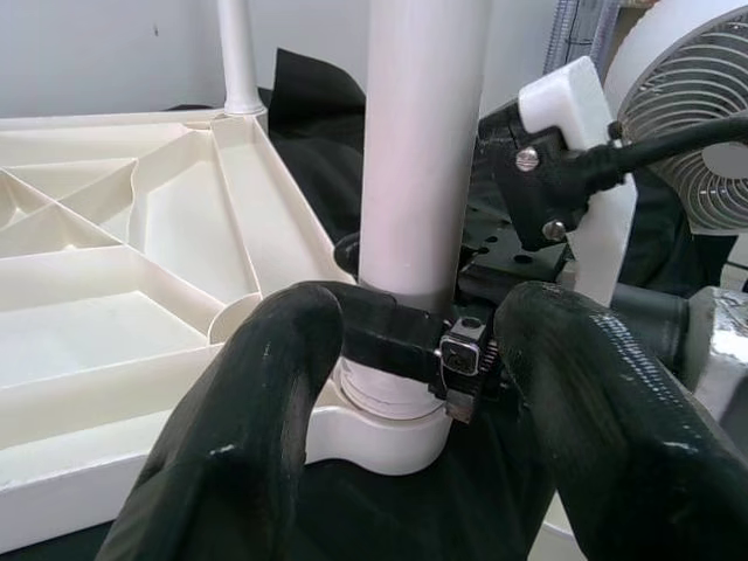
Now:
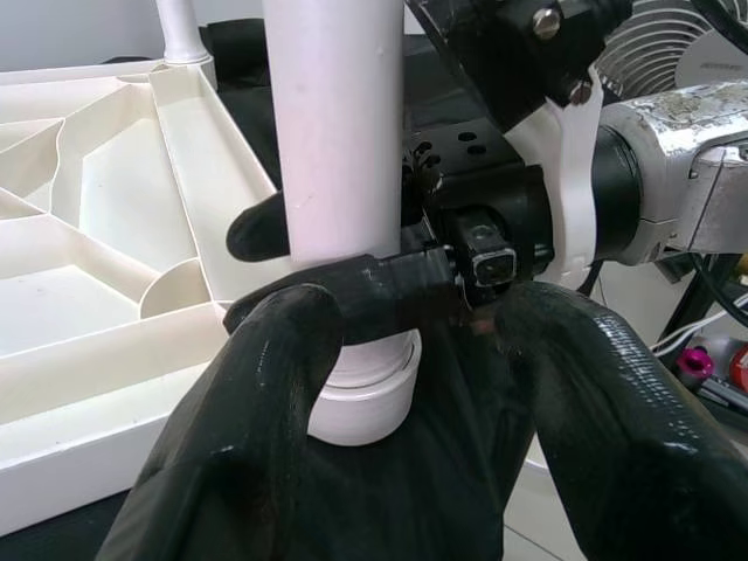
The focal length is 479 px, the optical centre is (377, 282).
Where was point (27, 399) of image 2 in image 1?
[104, 410]
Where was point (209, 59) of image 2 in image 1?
[264, 110]
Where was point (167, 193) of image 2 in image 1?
[224, 231]
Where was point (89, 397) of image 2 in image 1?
[157, 413]
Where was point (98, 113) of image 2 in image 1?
[166, 155]
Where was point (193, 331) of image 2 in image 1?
hidden
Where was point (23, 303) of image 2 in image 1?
[97, 323]
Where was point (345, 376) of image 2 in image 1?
[388, 411]
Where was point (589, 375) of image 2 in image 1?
on the gripper
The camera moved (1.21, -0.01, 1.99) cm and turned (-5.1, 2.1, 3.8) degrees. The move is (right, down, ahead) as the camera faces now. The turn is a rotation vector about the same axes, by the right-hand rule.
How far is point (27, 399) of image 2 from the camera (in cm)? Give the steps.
Match in image 1: (104, 410)
Lens distortion: small
With the camera's turn undone = (104, 410) rotated by (5.1, -2.1, -3.8) degrees = (94, 386)
Parallax in x = 94 − 27 = 67 px
Pixels from centre = 94 − 377 = -283 px
Depth = (focal length × move right − pixels from centre × move ahead) / parallax = (479 × 1.21 − (-283) × 1.99) / 67 = (579.59 − (-563.17)) / 67 = 1142.76 / 67 = 17.1 cm
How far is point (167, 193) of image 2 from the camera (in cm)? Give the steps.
Match in image 1: (224, 231)
Lens distortion: small
With the camera's turn undone = (224, 231) rotated by (5.1, -2.1, -3.8) degrees = (198, 198)
Parallax in x = 198 − 167 = 31 px
Pixels from centre = 198 − 377 = -179 px
Depth = (focal length × move right − pixels from centre × move ahead) / parallax = (479 × 1.21 − (-179) × 1.99) / 31 = (579.59 − (-356.21)) / 31 = 935.8 / 31 = 30.2 cm
